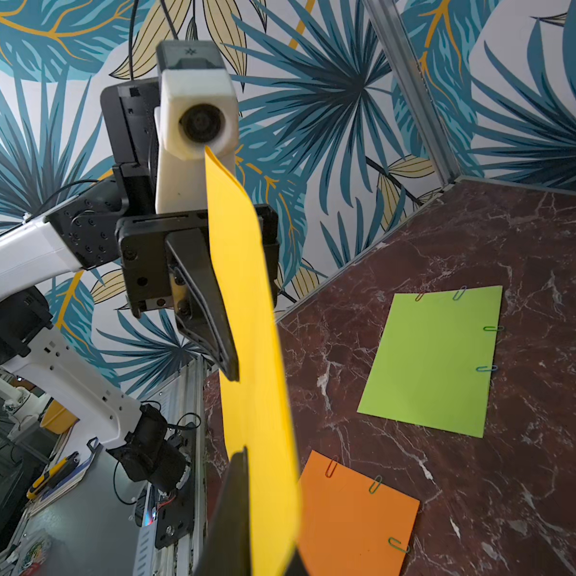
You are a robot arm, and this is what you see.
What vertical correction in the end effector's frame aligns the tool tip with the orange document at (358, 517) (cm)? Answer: 28.9 down
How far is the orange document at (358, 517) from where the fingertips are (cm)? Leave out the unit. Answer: 34.9
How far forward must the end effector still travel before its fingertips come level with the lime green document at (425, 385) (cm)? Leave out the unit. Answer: 25.9
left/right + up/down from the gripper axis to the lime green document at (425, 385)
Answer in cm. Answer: 22.9 right, then 20.8 down
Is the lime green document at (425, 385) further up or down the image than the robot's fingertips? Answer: up
